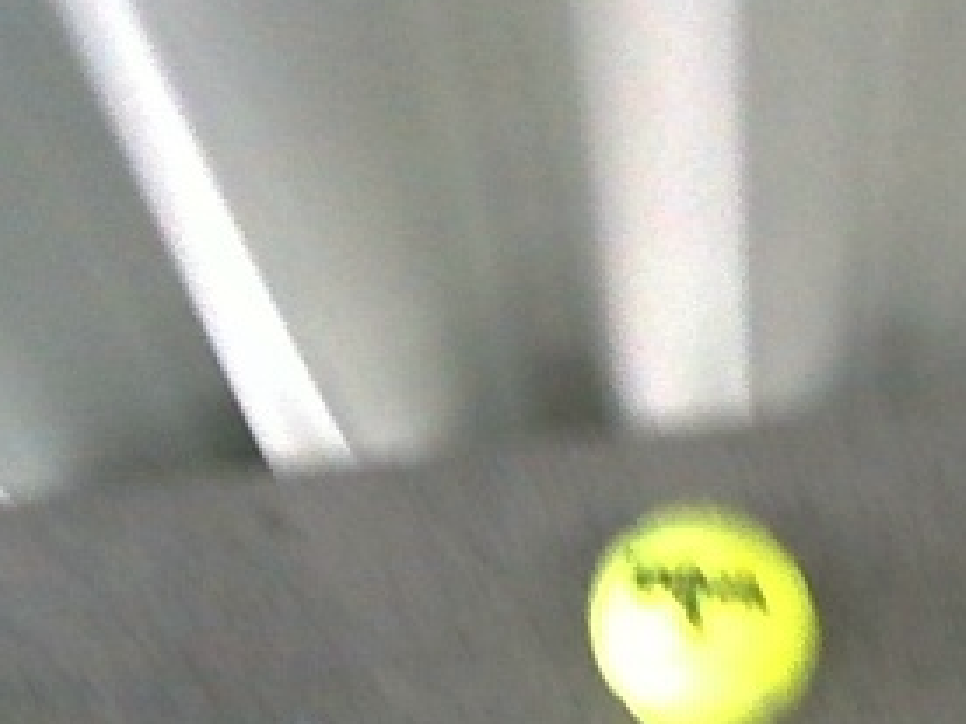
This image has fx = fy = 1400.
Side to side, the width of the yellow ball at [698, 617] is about 2.8 inches.
